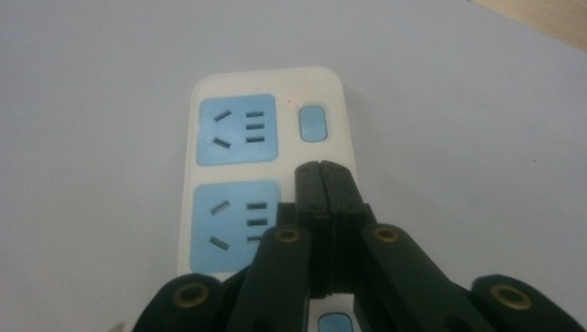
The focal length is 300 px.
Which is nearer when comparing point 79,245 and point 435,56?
point 79,245

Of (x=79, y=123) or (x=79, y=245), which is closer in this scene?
(x=79, y=245)

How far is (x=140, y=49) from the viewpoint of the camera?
7.42 inches

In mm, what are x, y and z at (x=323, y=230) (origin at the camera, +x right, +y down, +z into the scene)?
(8, 17, 79)

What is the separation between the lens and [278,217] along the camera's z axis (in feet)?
0.286

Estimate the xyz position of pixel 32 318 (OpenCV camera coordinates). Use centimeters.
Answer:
(-11.2, 6.5, 12.9)

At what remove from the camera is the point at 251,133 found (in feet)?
0.427

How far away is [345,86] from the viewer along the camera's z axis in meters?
0.174

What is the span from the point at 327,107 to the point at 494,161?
94mm

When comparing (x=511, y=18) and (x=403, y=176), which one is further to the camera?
(x=511, y=18)

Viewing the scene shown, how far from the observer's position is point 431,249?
13.7 centimetres

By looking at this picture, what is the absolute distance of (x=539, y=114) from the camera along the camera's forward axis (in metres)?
0.164

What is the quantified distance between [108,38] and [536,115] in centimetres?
26.1

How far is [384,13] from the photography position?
196mm

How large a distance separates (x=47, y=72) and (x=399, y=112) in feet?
0.695

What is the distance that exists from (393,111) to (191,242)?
0.406ft

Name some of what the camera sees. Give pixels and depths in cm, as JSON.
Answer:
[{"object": "small blue rocker button", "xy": [310, 123], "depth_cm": 13.2}]

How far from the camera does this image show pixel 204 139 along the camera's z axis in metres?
0.130
